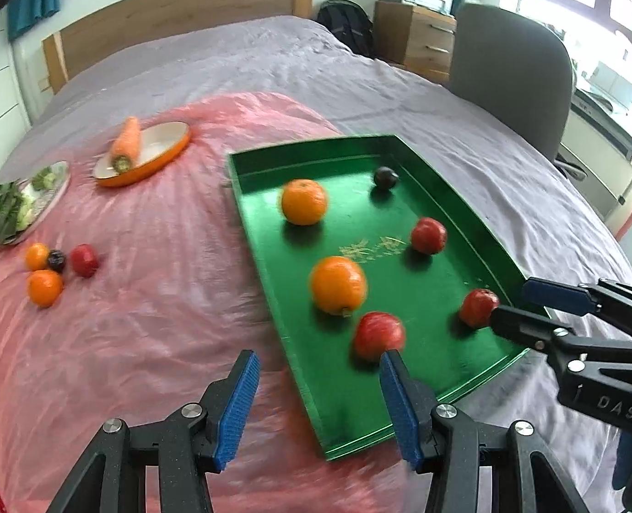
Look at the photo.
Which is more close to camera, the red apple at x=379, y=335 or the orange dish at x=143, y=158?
The red apple
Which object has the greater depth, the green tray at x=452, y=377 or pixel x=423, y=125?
Pixel x=423, y=125
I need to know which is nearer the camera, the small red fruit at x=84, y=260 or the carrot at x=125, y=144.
The small red fruit
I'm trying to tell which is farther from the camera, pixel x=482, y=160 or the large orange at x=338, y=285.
Pixel x=482, y=160
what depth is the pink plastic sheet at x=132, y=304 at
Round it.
Roughly 8 inches
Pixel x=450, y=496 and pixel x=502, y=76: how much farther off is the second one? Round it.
Roughly 18 inches
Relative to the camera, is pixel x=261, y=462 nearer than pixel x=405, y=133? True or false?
True
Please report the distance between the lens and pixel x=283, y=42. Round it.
Roughly 37 inches
